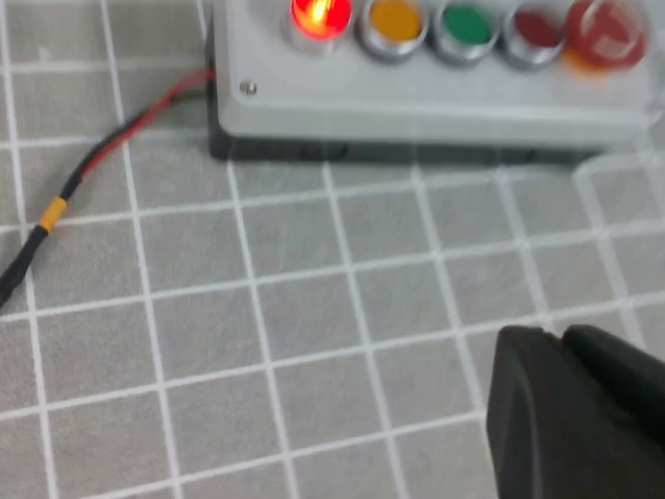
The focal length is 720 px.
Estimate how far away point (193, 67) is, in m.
0.367
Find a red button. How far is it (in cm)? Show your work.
Pixel: (608, 26)
Endpoints: (566, 30), (648, 30)
Span in the image = 648 - 566 = 82 px
Physical span ~ 3.9 cm
Distance from the camera = focal length * physical span / span in the image = 720 * 3.9 / 82 = 34.2 cm
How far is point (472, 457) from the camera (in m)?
0.333
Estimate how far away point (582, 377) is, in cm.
9.8
